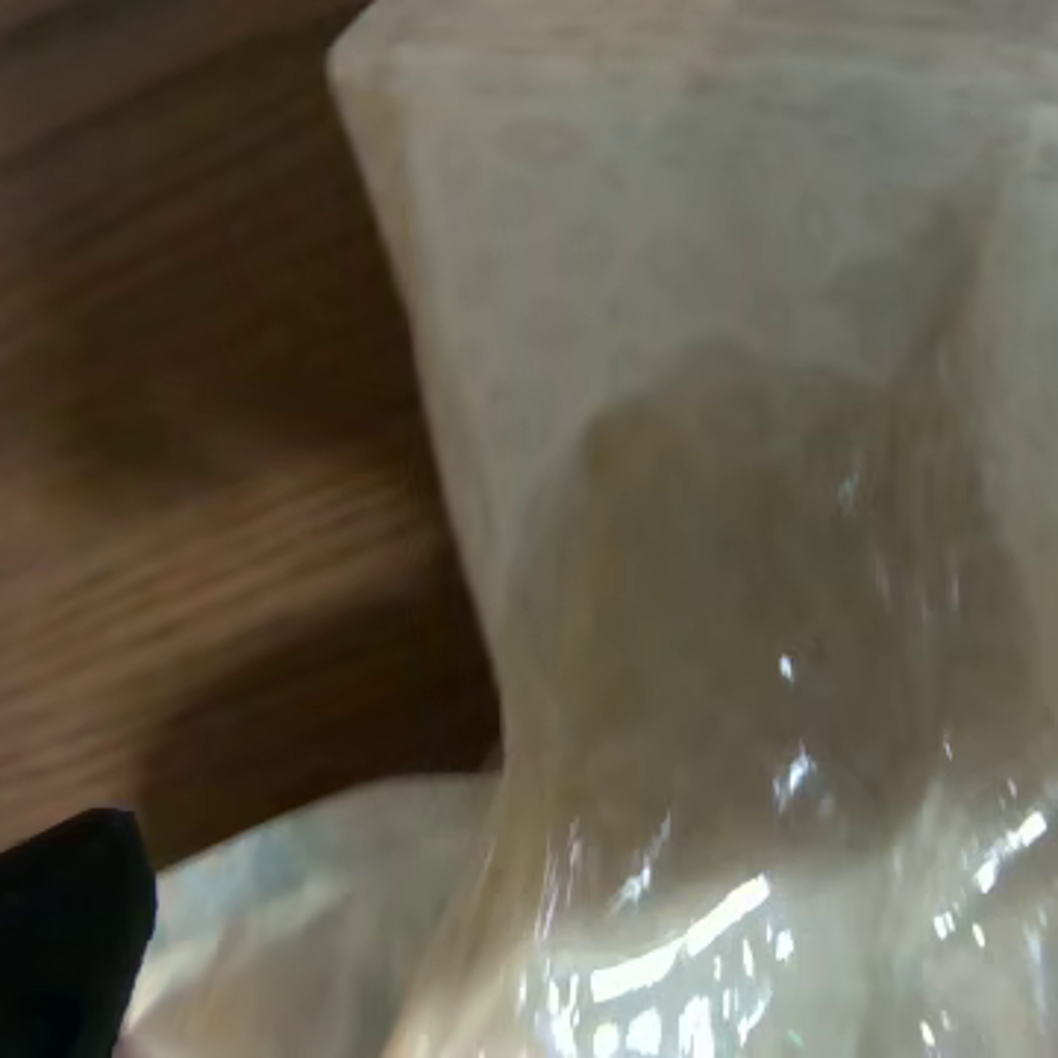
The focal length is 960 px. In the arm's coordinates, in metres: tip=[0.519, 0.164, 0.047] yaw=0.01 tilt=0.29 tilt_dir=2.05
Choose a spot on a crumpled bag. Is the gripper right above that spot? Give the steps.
Crumpled bag: pixel (889, 504)
Going straight down, the gripper lands at: (641, 681)
Gap right in the image ≈ 0.035 m
Gap up in the image ≈ 0.029 m
Image right, in the arm's axes = (cos(yaw), sin(yaw)) = (cos(0.01), sin(0.01)) = (1.000, 0.010)
Image up, in the arm's axes = (-sin(yaw), cos(yaw)) = (-0.010, 1.000)
Move = gap right × image right + gap up × image up = 0.035 × (1.000, 0.010) + 0.029 × (-0.010, 1.000) = (0.035, 0.029) m
New position = tip + move = (0.519, 0.164) + (0.035, 0.029) = (0.554, 0.193) m
Distance to move = √(0.035² + 0.029²) = 0.045 m
Lined up (within 0.02 m)? 0.045 ≥ 0.02, so no
